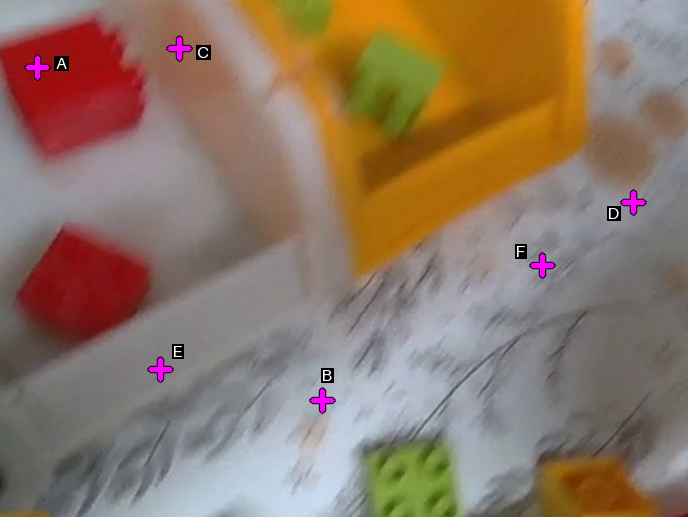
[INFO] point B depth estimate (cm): 27.3
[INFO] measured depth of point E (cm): 23.2
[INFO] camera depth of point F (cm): 31.1
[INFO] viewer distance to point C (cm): 26.1
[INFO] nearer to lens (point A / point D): point A
